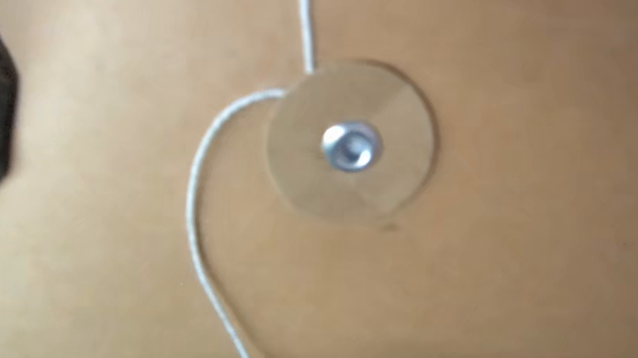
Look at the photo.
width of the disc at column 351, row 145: 26 millimetres
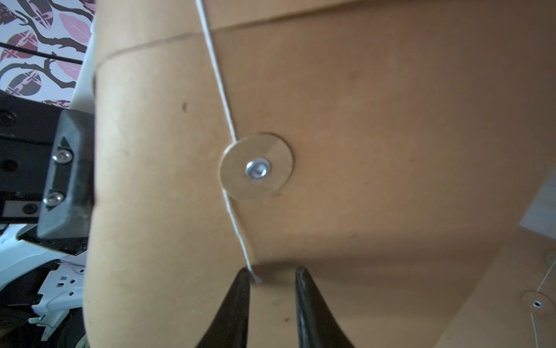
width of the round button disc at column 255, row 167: 28 millimetres
